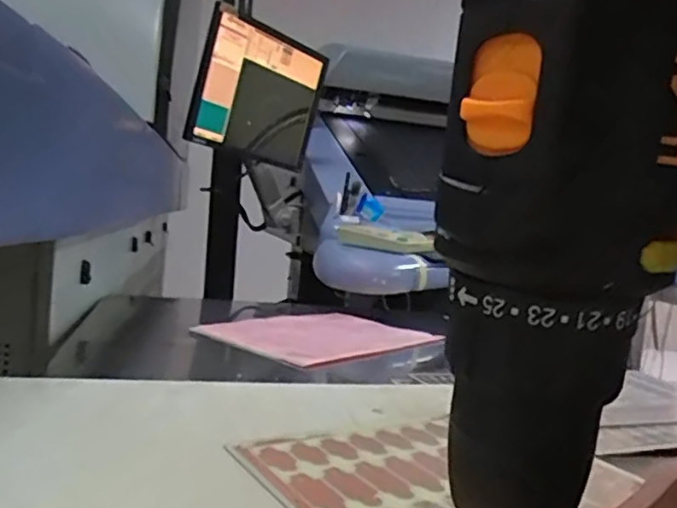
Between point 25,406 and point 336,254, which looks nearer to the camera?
point 25,406

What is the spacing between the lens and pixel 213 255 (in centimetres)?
218.6

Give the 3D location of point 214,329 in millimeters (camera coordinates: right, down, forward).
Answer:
(-165, 100, 838)

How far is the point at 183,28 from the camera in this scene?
1.91 meters

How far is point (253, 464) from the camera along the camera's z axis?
10.42 inches

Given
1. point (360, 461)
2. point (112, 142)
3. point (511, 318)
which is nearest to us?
point (511, 318)

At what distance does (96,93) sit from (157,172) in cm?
42.0

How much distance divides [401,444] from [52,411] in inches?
6.69

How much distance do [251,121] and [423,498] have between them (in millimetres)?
1320

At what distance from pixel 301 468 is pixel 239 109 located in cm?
126.9

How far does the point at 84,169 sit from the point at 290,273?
144.0cm

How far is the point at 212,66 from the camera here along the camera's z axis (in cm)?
134.3

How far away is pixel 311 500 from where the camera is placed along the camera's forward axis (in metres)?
0.23

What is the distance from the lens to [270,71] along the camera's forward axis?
4.911 feet

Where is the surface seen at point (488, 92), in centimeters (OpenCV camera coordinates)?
(3.2, -3.5, 13.5)

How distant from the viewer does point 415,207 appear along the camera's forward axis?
1.46 metres

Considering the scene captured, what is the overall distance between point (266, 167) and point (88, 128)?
1.908 feet

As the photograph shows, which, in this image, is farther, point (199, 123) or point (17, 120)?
point (199, 123)

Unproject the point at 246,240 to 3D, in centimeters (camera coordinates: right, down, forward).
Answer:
(-32.6, -4.8, 222.4)

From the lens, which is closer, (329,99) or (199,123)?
(199,123)

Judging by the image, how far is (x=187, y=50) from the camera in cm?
195.1

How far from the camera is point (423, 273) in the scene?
1.14m

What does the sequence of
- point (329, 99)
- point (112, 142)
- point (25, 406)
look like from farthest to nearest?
point (329, 99) > point (112, 142) > point (25, 406)
